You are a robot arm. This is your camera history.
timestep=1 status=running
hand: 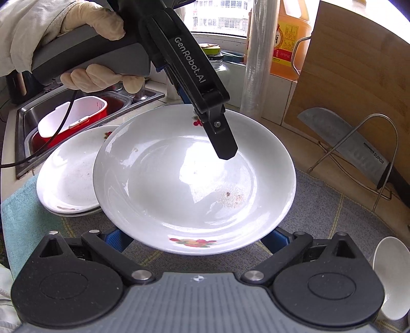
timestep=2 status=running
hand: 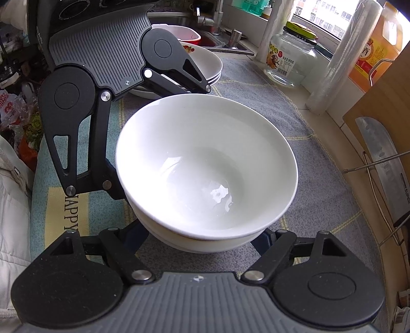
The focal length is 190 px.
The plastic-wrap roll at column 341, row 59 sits 225 mm from the camera.
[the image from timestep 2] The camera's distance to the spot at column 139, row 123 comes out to 109 mm.
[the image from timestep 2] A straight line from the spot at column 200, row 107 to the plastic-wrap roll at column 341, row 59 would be 322 mm long.
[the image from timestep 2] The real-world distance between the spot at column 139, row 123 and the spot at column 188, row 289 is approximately 95 mm.
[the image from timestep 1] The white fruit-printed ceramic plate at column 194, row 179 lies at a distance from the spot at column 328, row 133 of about 229 mm.
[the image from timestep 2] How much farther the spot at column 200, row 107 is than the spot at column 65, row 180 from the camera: 30 mm.
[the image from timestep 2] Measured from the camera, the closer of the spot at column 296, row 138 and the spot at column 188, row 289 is the spot at column 188, row 289.
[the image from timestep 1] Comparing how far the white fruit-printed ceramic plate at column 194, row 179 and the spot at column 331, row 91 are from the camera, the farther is the spot at column 331, row 91.
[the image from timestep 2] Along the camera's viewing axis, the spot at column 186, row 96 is 127 mm out.
